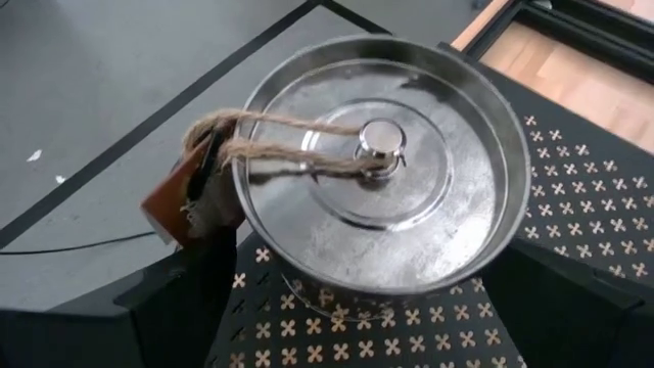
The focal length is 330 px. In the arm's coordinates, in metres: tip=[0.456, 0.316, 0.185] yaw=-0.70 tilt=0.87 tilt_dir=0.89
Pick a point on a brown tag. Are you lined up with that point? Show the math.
Brown tag: at (189, 199)
Where the gripper would land, going straight down: (360, 244)
Error right in the image ≈ -0.048 m
Error up in the image ≈ 0.004 m
Image right, in the arm's axes = (cos(yaw), sin(yaw)) = (cos(-0.70), sin(-0.70)) = (0.765, -0.644)
Image up, in the arm's axes = (-sin(yaw), cos(yaw)) = (0.644, 0.765)
Move = error right × image right + error up × image up = -0.048 × (0.765, -0.644) + 0.004 × (0.644, 0.765) = (-0.034, 0.034) m
Goal = tip + move = (0.456, 0.316) + (-0.034, 0.034) = (0.422, 0.350) m
Length of the move = √((-0.034)² + 0.034²) = 0.048 m
Lined up (within 0.02 m)? 0.048 ≥ 0.02, so no
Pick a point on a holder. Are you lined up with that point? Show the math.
Holder: at (383, 168)
Where the gripper would land, going straight down: (360, 244)
Error right in the image ≈ 0.006 m
Error up in the image ≈ 0.013 m
Image right, in the arm's axes = (cos(yaw), sin(yaw)) = (cos(-0.70), sin(-0.70)) = (0.765, -0.644)
Image up, in the arm's axes = (-sin(yaw), cos(yaw)) = (0.644, 0.765)
Move = error right × image right + error up × image up = 0.006 × (0.765, -0.644) + 0.013 × (0.644, 0.765) = (0.013, 0.006) m
Goal = tip + move = (0.456, 0.316) + (0.013, 0.006) = (0.469, 0.322) m
Length of the move = √(0.013² + 0.006²) = 0.014 m
Lined up (within 0.02 m)? 0.014 < 0.02, so yes
